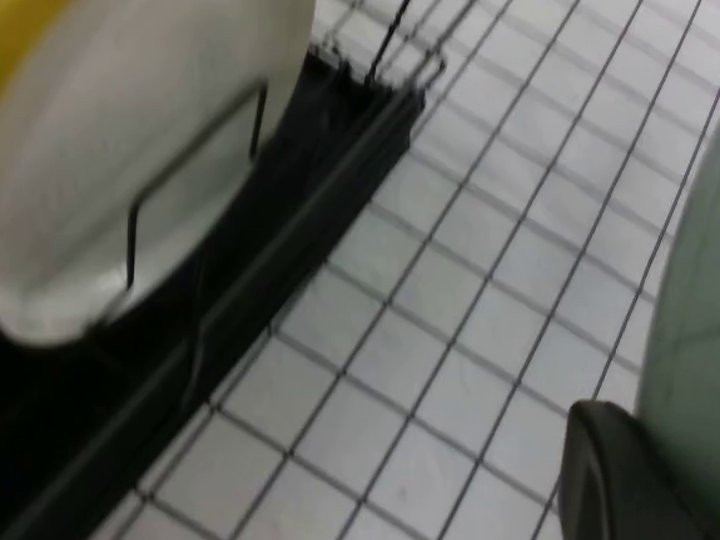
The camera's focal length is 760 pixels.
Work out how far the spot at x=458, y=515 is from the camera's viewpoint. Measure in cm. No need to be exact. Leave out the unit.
40
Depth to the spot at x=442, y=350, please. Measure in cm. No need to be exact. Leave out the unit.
45
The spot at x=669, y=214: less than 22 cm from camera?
no
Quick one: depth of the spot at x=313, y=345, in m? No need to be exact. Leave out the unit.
0.43
